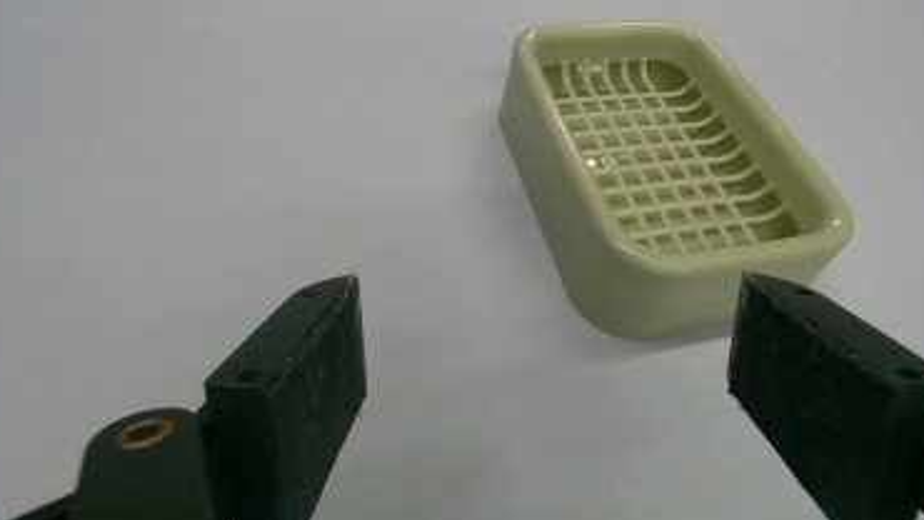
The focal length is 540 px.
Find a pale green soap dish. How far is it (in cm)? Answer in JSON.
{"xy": [685, 196], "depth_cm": 18.4}
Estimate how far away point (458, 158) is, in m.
0.206
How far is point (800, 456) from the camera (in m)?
0.082
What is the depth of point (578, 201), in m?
0.160
